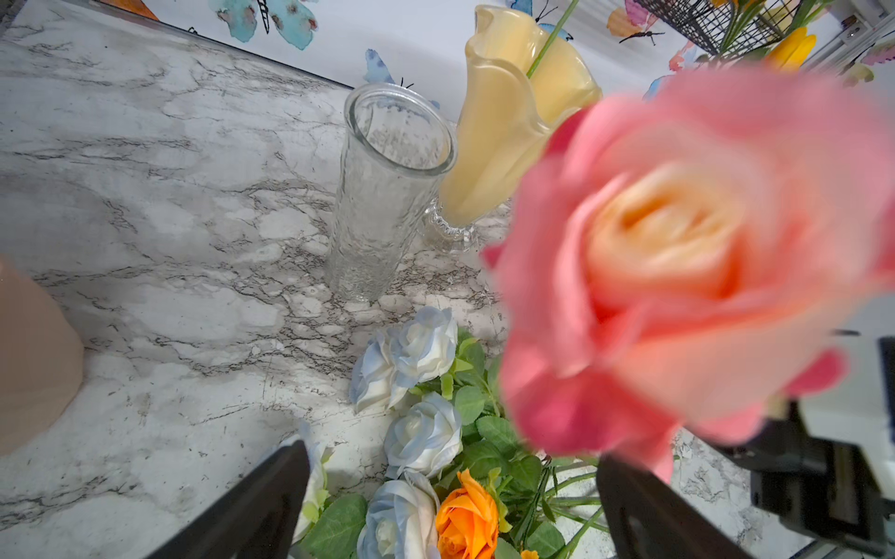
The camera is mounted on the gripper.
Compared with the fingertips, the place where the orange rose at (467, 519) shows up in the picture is lower.
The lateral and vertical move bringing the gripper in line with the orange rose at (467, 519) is 0.011 m right and 0.156 m down.
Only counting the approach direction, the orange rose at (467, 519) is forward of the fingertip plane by 0.068 m.
